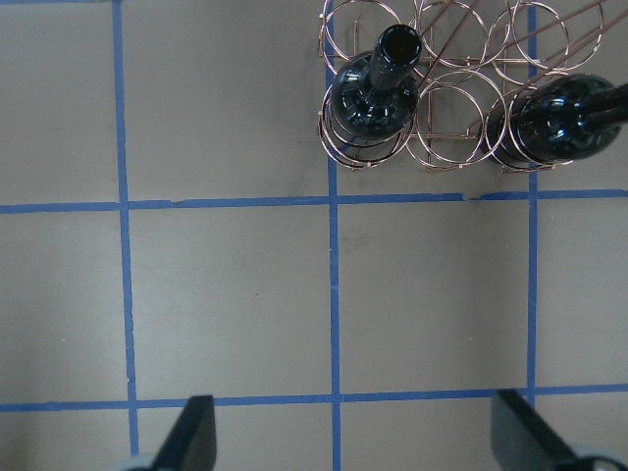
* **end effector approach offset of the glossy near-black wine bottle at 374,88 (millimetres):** 190
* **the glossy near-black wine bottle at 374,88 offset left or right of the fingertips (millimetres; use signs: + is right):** 30
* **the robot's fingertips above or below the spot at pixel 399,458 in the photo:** above
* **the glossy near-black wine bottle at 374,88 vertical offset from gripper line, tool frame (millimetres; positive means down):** -150
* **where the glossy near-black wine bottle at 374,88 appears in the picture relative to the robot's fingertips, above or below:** above
